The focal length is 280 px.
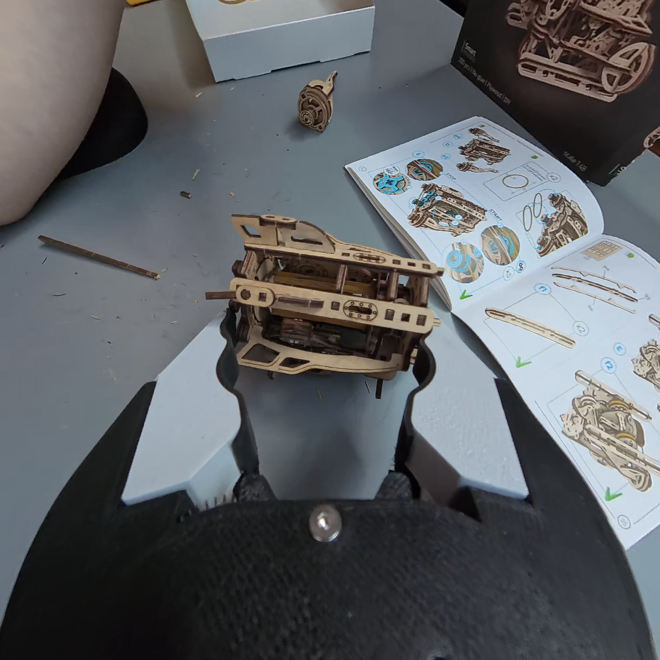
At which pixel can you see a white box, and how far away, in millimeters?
(285, 39), 264 millimeters

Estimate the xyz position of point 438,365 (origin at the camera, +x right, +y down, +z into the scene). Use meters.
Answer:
(0.036, 0.012, 0.093)

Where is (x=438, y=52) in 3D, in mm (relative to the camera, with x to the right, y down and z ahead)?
(115, -295, 294)

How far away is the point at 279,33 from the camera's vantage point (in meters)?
0.258

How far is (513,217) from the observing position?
7.81 inches

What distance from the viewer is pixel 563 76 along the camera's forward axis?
211 mm

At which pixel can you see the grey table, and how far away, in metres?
[143,321], 0.189 metres

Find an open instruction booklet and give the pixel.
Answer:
(535, 285)

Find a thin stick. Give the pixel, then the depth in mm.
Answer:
(96, 256), 200 mm

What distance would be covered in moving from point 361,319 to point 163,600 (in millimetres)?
87

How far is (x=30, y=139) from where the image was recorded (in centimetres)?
17.8

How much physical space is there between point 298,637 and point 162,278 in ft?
0.705

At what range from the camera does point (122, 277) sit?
20.0 centimetres

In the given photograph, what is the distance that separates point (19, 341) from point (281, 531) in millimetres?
239

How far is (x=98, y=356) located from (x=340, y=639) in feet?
0.686

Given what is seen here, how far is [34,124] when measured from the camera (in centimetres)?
17.5

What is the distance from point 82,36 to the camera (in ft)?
0.553

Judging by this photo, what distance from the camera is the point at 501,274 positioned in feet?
0.630

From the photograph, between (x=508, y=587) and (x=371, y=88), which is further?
(x=371, y=88)

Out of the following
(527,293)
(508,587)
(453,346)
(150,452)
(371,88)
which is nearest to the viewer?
(508,587)

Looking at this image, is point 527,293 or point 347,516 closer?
point 347,516
